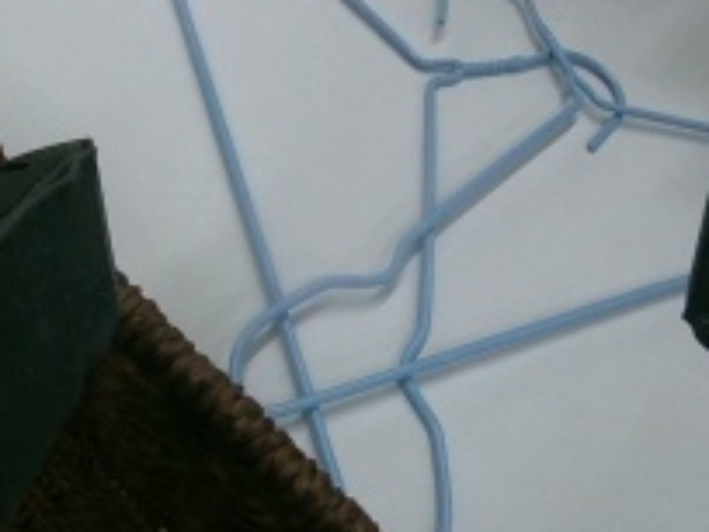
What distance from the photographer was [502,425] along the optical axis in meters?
0.26

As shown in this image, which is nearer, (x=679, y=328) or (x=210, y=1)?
(x=679, y=328)

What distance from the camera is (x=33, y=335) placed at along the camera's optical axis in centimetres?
8.0

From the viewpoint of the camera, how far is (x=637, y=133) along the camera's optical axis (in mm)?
357

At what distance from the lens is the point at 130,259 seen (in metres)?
0.26

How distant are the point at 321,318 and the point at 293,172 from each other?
0.06 meters

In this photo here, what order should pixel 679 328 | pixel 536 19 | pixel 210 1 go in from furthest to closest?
pixel 536 19 → pixel 210 1 → pixel 679 328

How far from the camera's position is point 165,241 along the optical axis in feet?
0.87

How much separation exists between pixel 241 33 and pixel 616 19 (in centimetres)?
20.6

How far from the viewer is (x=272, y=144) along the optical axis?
0.30m

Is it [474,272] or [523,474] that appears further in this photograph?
[474,272]

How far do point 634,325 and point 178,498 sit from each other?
20.3 cm

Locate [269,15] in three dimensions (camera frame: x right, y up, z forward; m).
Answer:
(-0.038, 0.113, 0.340)

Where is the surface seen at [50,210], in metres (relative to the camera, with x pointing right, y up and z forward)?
(-0.034, 0.006, 0.084)

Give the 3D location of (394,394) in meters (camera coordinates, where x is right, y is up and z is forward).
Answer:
(0.014, -0.044, 0.256)

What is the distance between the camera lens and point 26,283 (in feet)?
0.26

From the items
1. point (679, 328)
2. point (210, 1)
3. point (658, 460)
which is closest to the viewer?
point (658, 460)

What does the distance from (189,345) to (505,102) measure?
26.3cm

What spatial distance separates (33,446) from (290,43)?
0.28m

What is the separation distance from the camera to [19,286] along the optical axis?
77 mm

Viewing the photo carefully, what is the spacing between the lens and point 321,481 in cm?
11.1

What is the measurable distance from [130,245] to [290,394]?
0.08 m

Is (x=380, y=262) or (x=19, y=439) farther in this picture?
(x=380, y=262)
